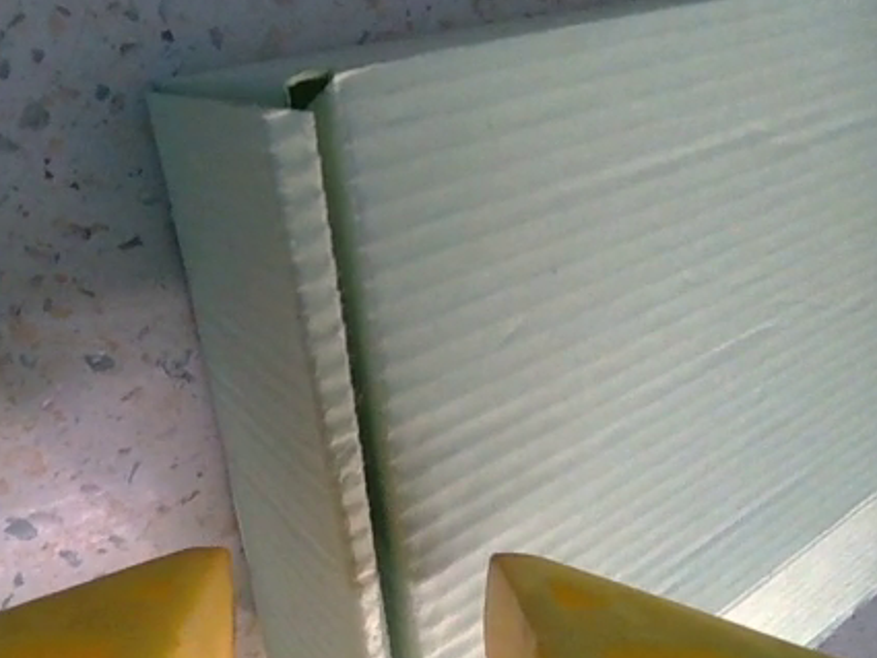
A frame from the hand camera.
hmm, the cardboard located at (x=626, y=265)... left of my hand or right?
right
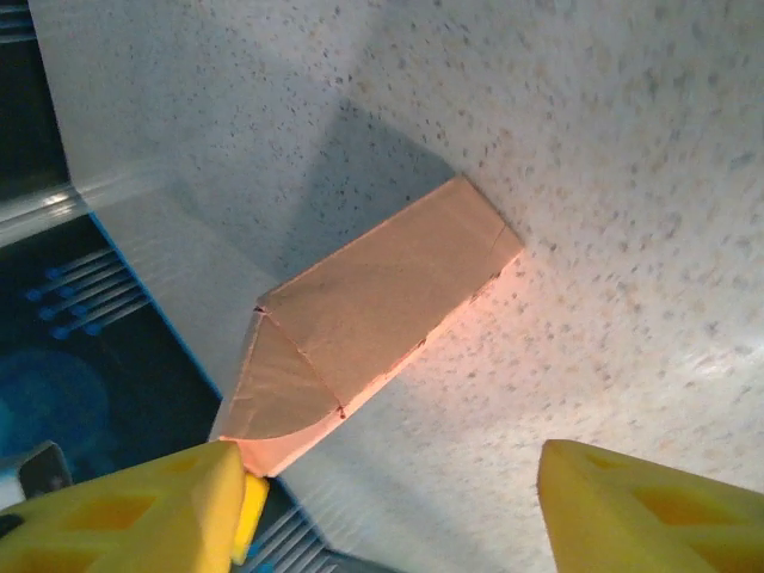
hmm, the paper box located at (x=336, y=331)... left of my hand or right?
left
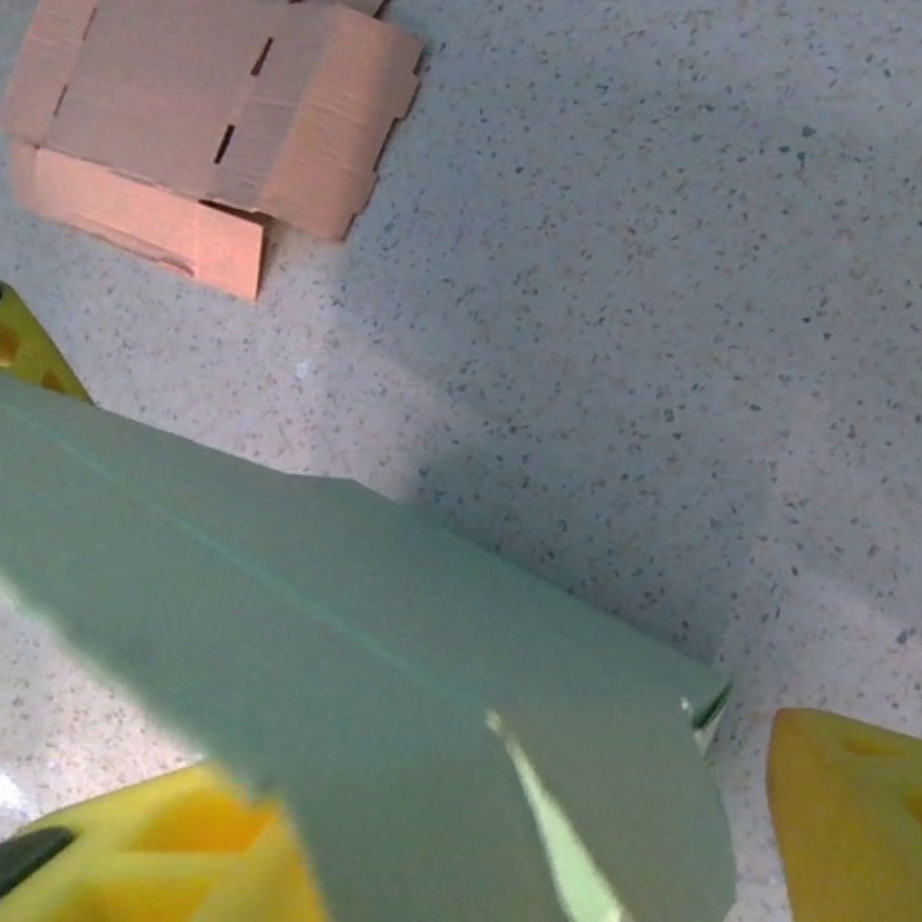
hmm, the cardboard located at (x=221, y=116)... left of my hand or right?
left
